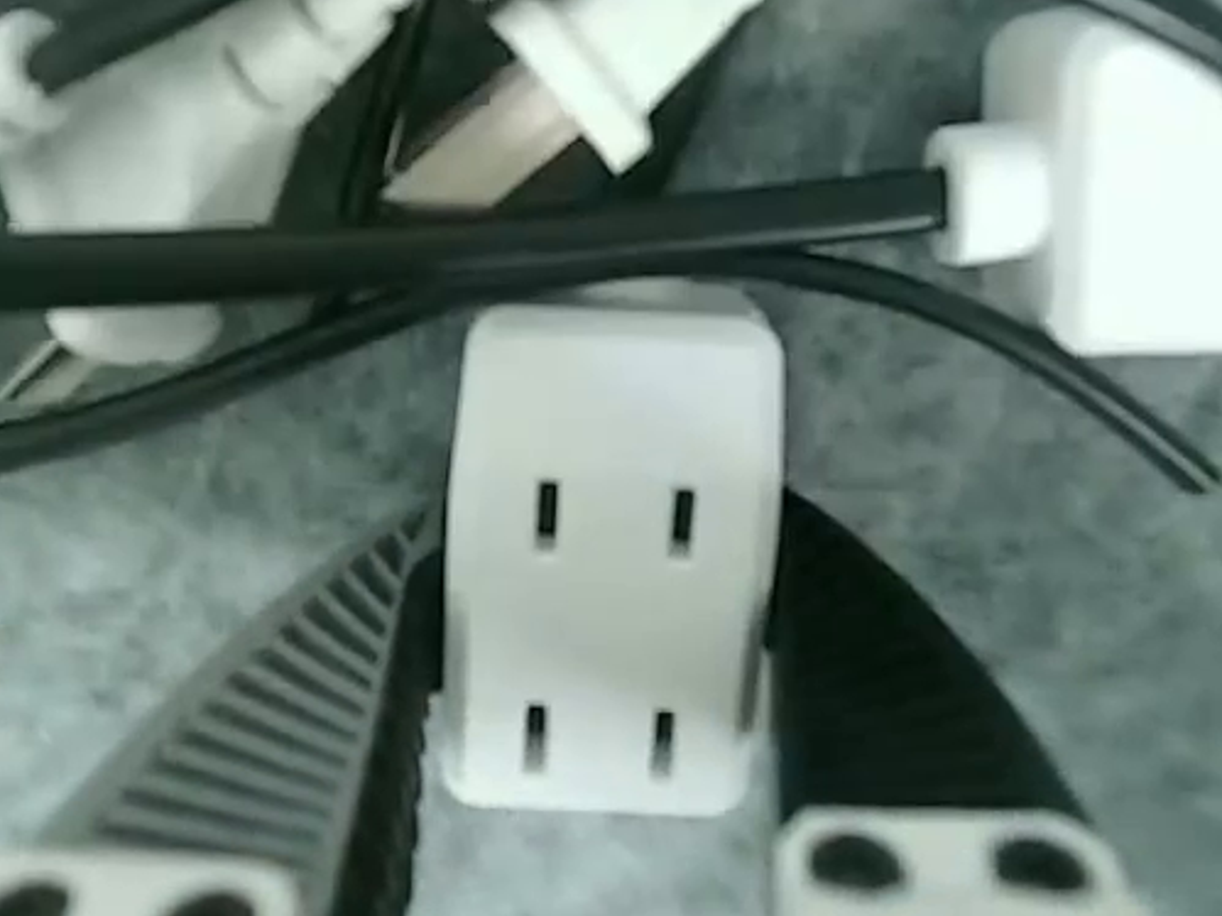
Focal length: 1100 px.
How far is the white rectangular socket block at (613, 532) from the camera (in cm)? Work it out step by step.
Real span ≈ 5.2 cm
Edge pixels: (602, 809), (624, 290)
Span in pixels = √((624 − 602)² + (809 − 290)²) = 519 px
Depth = focal length × real span ÷ span in pixels = 1100 × 5.2 ÷ 519 = 11.0 cm
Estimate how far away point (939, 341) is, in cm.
11.5
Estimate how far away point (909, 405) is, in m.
0.12
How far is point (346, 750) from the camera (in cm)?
8.7
